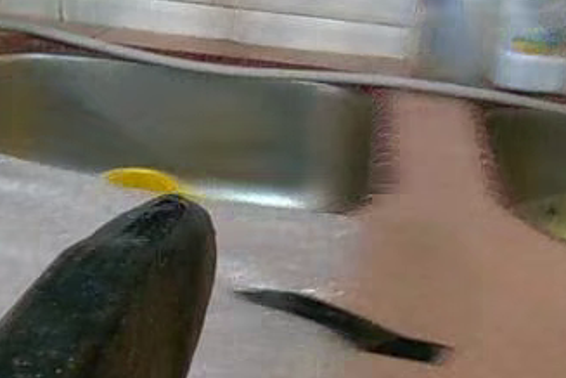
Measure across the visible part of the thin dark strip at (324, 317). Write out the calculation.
True span ~ 8.9 cm
Endpoints: (249, 288), (439, 362)
Apparent span = sqrt((439 - 249)**2 + (362 - 288)**2) = 204 px
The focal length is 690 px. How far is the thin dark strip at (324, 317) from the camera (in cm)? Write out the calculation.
Depth = focal length * true span / apparent span = 690 * 8.9 / 204 = 30.1 cm
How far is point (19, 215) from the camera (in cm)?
32.3
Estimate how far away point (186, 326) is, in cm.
8.8
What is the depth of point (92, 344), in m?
0.063
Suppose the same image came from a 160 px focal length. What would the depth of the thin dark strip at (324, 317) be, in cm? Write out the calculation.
Depth = focal length * true span / apparent span = 160 * 8.9 / 204 = 7.0 cm
